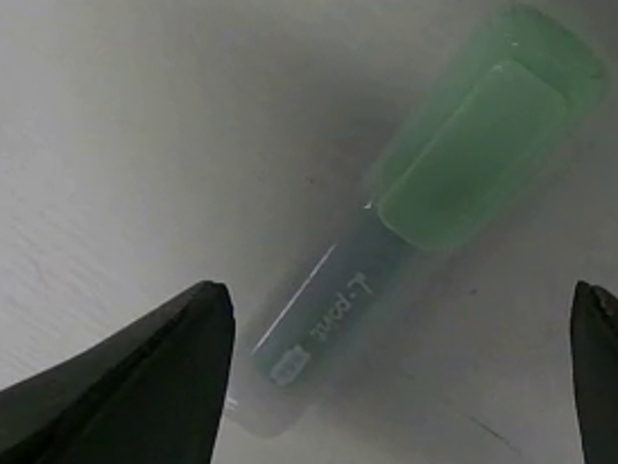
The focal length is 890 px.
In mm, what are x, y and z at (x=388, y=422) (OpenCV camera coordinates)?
(20, 46, 217)

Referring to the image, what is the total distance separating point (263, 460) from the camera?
238 mm

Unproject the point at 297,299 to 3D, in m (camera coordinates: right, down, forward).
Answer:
(-0.002, 0.014, 0.190)

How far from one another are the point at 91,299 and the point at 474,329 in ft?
0.30

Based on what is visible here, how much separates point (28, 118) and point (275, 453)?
0.338 feet

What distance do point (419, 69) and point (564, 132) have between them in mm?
30

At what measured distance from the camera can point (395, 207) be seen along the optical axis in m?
0.16

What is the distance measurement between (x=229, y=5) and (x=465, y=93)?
0.05 m

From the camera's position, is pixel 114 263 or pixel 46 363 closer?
pixel 114 263

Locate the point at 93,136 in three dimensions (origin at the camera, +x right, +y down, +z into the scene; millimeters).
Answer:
(-45, -20, 194)

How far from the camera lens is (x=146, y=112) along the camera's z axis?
187mm

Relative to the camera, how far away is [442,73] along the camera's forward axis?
0.530 ft

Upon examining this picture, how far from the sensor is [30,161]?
0.20 metres

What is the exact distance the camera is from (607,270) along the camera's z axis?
0.573 feet

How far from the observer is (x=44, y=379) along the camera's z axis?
10.6 centimetres

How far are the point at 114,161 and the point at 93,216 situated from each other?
0.02m

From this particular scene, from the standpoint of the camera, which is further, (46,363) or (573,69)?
(46,363)

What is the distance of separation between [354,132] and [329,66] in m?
0.01

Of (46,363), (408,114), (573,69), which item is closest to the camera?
(573,69)

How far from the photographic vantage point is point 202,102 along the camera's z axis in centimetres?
18.1

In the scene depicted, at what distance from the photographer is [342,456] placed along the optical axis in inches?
8.97

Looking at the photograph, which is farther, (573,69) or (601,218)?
(601,218)

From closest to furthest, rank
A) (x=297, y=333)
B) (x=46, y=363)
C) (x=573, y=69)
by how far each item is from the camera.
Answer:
(x=573, y=69) → (x=297, y=333) → (x=46, y=363)
